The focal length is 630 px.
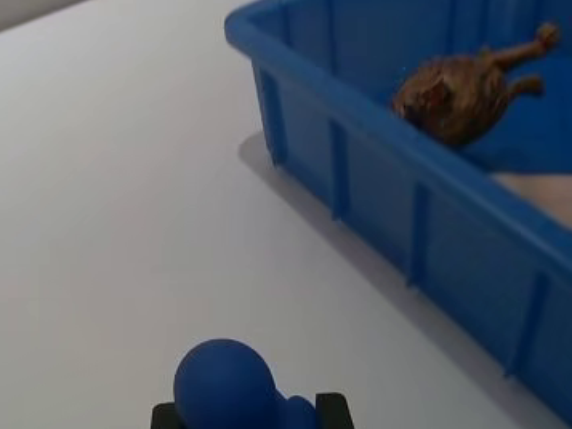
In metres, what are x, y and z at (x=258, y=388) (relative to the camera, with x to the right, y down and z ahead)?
(-0.007, 0.043, 0.155)

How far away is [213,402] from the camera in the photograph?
0.15 meters

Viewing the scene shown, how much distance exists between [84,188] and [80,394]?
4.52 inches

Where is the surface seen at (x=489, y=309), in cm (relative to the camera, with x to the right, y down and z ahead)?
(6.2, 2.9, 20.3)

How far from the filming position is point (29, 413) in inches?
8.08

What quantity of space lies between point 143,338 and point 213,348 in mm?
79

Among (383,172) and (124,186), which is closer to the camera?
(383,172)

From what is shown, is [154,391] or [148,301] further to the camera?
[148,301]

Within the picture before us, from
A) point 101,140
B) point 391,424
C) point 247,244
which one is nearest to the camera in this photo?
point 391,424

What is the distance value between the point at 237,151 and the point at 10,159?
12.0 centimetres

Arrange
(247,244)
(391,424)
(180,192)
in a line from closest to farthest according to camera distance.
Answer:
1. (391,424)
2. (247,244)
3. (180,192)

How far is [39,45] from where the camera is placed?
16.05 inches

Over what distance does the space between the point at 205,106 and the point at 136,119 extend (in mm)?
38

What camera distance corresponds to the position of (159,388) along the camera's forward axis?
8.34 inches

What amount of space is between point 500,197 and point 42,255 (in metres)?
0.19

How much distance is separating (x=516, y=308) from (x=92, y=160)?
8.27 inches

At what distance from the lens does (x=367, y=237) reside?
0.26 m

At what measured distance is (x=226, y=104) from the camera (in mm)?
338

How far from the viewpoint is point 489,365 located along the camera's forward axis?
215 millimetres

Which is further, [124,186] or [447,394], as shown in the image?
[124,186]

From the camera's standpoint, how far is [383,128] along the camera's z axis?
0.19 metres

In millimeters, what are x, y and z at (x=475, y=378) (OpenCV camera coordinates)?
(60, 53, 211)

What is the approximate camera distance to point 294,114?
25.3 centimetres
